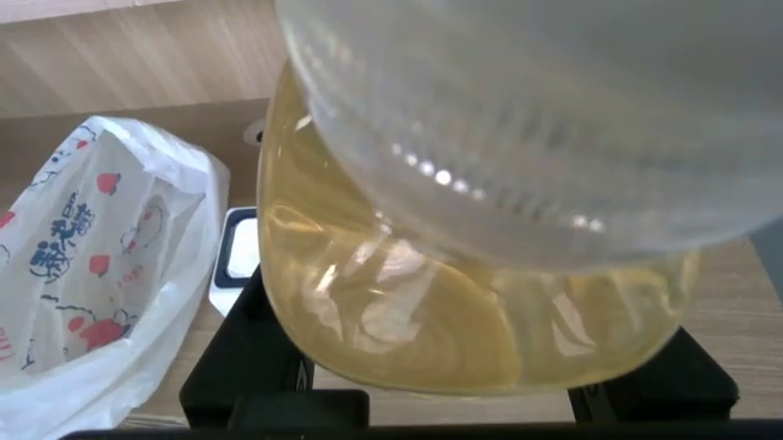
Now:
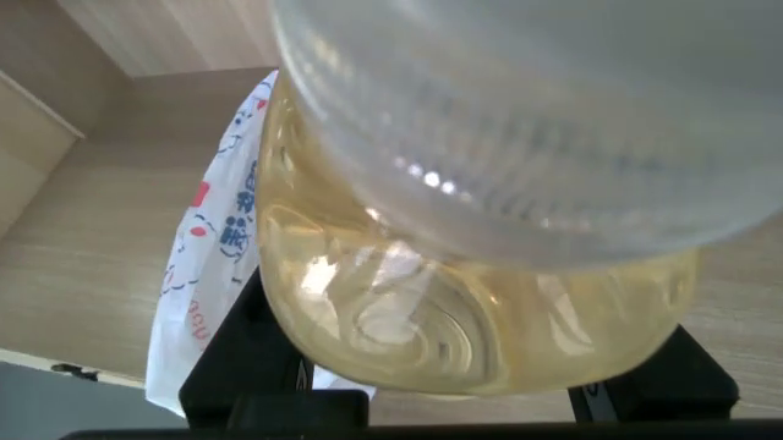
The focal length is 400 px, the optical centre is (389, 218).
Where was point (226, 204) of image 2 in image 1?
[35, 231]
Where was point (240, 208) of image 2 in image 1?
[54, 234]
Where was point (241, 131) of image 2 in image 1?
[57, 167]
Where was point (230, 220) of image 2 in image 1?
[43, 244]
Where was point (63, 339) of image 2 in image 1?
out of view
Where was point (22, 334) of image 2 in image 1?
out of view
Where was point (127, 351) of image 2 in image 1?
out of view
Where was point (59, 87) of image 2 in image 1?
out of view
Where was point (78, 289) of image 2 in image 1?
out of view
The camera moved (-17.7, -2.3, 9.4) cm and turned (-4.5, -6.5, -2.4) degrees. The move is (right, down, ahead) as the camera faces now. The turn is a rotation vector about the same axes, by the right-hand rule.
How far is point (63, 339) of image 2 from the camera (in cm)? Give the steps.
Match in image 1: out of view, so can't triangulate
Depth by eye ~ 43.3 cm
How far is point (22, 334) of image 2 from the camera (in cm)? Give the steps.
Match in image 1: out of view, so can't triangulate
Depth by eye ~ 44.9 cm
